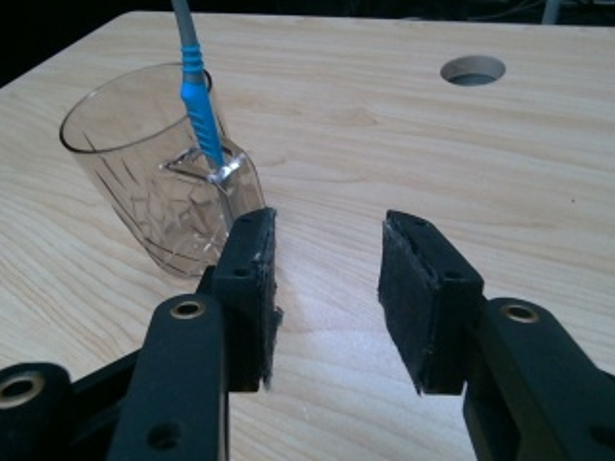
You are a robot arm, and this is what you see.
Question: Distance of the surface at 506,262 from the lens? A rough figure will do.
Answer: ~221 millimetres

Question: Between the surface at 56,123 and the surface at 173,56, how far is it? A rough figure will do.
Answer: ~153 millimetres

Question: What's nearer the camera in this picture, the surface at 321,89 or the surface at 318,148?
Answer: The surface at 318,148

Question: What's the z-distance of the surface at 173,56 from the camera? A rough figure will do.
Answer: ~489 millimetres

Question: Find the distance between the surface at 106,352 and the surface at 293,22. A rough figure will do.
Answer: ~418 millimetres

Question: Which one is deeper in the image, the surface at 293,22 or the surface at 106,352?
Answer: The surface at 293,22

